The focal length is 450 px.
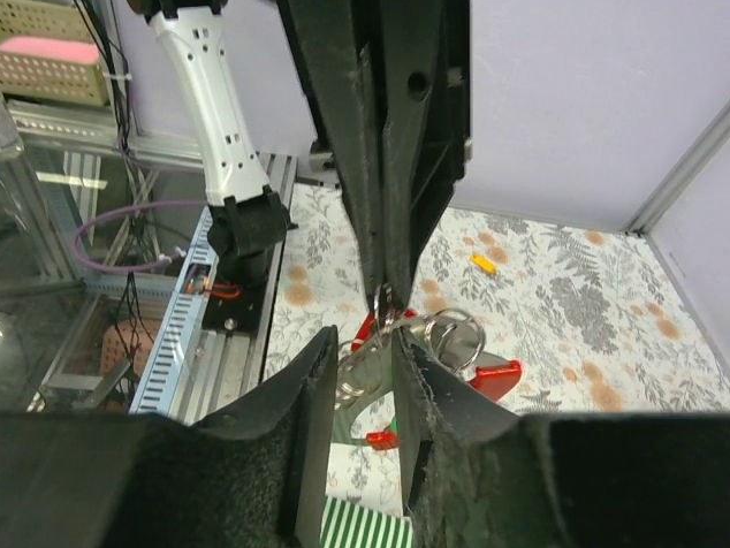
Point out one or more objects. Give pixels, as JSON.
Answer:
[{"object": "red tag", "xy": [381, 439]}, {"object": "red clip", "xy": [497, 375]}]

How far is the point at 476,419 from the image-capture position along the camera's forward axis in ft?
0.245

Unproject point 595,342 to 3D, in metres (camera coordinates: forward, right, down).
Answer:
(0.684, 0.354, 0.105)

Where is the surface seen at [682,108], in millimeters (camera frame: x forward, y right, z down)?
(770, 548, -286)

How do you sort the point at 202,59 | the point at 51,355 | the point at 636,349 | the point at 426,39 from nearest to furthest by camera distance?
the point at 426,39
the point at 202,59
the point at 51,355
the point at 636,349

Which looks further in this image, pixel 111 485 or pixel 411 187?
pixel 411 187

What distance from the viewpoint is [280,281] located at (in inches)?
25.34

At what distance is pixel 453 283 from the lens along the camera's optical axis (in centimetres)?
70.8

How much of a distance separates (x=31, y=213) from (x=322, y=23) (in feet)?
2.196

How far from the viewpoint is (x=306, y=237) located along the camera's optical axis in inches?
28.02

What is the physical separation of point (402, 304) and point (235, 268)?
1.478 ft

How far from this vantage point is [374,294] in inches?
6.66

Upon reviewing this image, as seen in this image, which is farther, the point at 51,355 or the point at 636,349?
the point at 636,349

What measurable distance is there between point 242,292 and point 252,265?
0.149ft

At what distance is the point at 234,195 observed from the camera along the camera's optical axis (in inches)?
19.78

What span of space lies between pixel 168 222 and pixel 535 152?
65.4cm

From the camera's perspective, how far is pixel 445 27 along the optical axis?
0.166 meters

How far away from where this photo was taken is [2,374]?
513 mm
